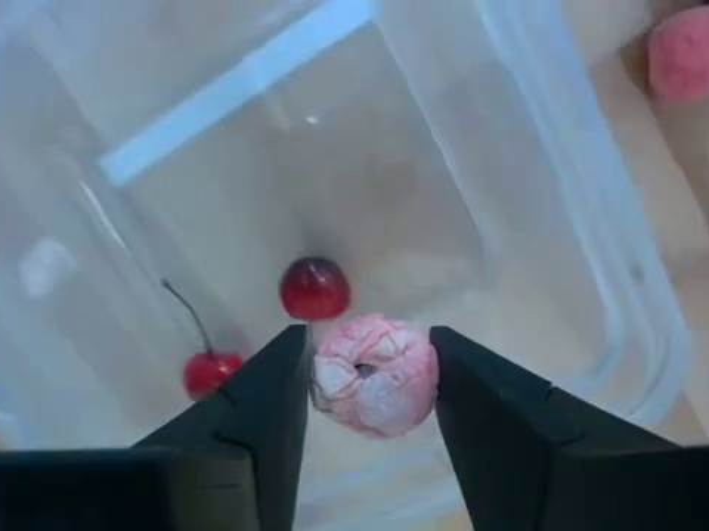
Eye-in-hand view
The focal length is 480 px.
Camera distance of the tupperware at (573, 221)? Give it in millimeters.
Approx. 175 mm.
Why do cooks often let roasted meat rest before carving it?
Resting helps the meat keep more of its juices when it is cut.
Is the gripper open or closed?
Partly closed, around an object
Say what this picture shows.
It shows a dark gripper with a crinkled pink and white ball between its fingers, above a clear plastic container that has two red cherry-like fruits in it.
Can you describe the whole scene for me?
A clear plastic container sits on a pale tan surface with two red cherry-like fruits inside it. Two dark gripper fingers reach in from the bottom of the view, with a round, wrinkled pink and white object between them. Another pink object is partly visible outside the container at the upper right.
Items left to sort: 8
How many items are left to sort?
There are 8 items left to sort.
